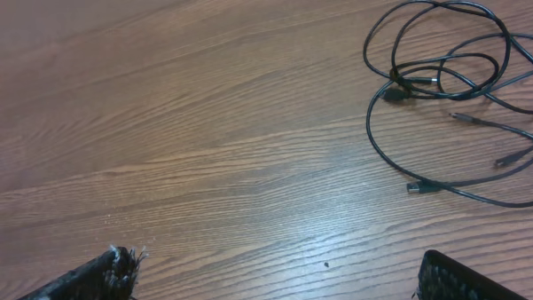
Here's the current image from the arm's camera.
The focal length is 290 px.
Operator: how far left-right is the connector @ x=420, y=187 relative to the hand
Report lengths in inches. Number only. Count right as positive.
Robot: +7.0
Operator: Forward gap along the gripper's axis between gripper tips and the connector @ x=420, y=187 (inches)? Number only.
Robot: 9.9
